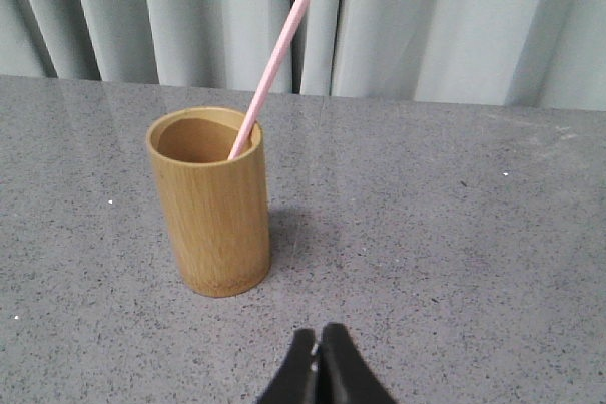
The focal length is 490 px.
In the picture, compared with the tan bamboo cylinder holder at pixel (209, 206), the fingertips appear lower.
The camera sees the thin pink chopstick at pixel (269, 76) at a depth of 34.2cm.
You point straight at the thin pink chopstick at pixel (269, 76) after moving 3.8cm left and 4.9cm up.
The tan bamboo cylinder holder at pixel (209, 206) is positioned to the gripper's left.
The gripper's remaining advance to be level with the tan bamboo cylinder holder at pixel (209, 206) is 22.1cm.
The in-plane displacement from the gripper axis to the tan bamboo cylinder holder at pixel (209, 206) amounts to 7.8cm left and 3.2cm down.
